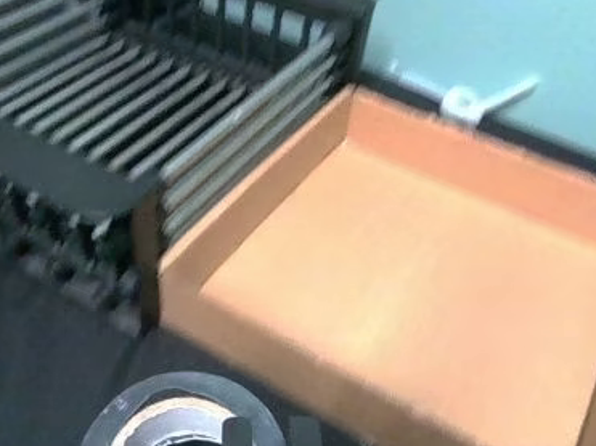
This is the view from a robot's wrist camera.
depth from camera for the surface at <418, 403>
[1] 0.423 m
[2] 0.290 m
[2]
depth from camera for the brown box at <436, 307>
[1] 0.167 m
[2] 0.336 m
[2]
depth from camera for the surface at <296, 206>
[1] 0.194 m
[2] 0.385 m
[2]
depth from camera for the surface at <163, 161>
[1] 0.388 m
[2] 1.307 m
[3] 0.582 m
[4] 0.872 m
[1]
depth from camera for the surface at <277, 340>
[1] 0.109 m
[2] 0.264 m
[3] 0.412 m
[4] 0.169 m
[2]
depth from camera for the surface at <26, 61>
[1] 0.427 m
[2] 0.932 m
[1]
